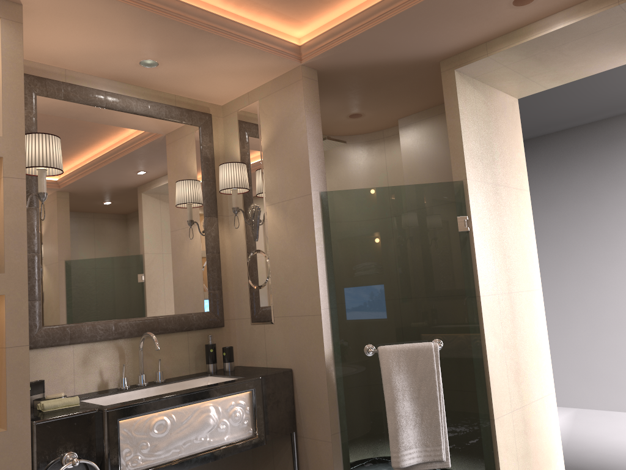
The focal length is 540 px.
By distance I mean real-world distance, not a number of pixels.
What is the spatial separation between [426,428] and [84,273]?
1876 millimetres

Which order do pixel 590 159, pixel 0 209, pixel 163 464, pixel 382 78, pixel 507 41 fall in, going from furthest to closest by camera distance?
pixel 590 159
pixel 382 78
pixel 507 41
pixel 163 464
pixel 0 209

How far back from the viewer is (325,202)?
587cm

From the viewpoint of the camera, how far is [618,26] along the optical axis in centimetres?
263

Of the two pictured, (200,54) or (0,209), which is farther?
(200,54)

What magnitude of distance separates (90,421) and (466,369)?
456cm

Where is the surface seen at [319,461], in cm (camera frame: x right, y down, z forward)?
(3, 117, 280)

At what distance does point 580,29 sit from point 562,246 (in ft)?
9.98

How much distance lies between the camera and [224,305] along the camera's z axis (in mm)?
3290

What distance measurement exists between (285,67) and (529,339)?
212cm

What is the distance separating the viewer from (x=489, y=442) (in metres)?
5.32

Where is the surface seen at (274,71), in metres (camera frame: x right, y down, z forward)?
(-0.21, -0.91, 3.03)

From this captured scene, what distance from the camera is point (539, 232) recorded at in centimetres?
540

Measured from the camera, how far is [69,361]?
261 cm

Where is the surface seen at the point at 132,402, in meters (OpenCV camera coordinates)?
(-0.75, 0.70, 2.26)

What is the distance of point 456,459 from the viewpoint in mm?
5630

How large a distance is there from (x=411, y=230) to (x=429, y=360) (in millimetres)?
3767

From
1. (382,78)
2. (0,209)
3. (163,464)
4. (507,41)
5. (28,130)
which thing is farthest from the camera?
(382,78)

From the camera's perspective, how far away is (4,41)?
2.13m

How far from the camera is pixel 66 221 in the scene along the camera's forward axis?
267 centimetres

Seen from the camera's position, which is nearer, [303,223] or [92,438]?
[92,438]

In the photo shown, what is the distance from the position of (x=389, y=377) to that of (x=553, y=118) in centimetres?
330

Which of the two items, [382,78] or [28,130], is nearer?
[28,130]
